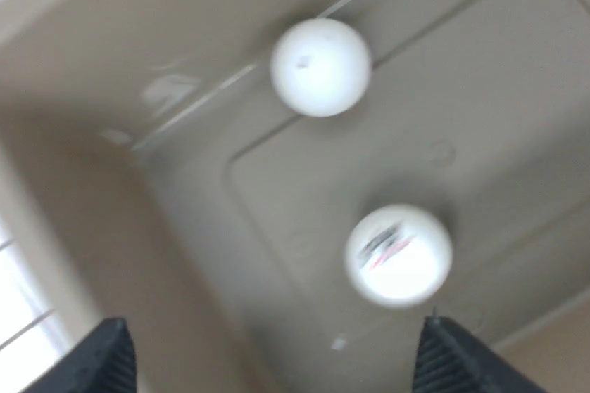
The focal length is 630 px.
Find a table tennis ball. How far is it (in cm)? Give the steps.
Pixel: (321, 67)
Endpoints: (271, 67), (371, 67)
Apparent size = 371 - 271 = 100 px
Actual size ~ 3.9 cm
Distance = focal length * actual size / apparent size = 630 * 3.9 / 100 = 24.6 cm
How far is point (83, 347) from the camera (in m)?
0.100
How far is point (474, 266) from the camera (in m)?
0.254
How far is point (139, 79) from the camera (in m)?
0.257
